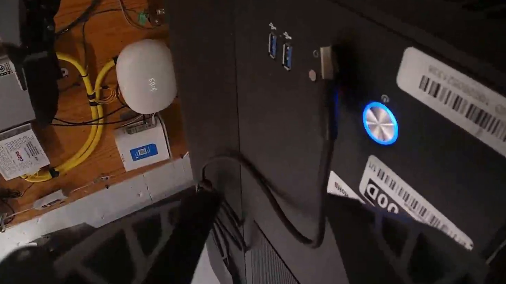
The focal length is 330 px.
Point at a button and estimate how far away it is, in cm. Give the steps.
Pixel: (379, 123)
Edge pixels: (369, 103), (391, 143)
Span in pixels = sqrt((391 - 369)**2 + (143 - 103)**2) = 46 px
Physical span ~ 1.8 cm
Distance from the camera = focal length * physical span / span in pixels = 330 * 1.8 / 46 = 12.9 cm
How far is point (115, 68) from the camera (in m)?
1.205
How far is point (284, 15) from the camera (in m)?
0.160
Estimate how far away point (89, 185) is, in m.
1.405
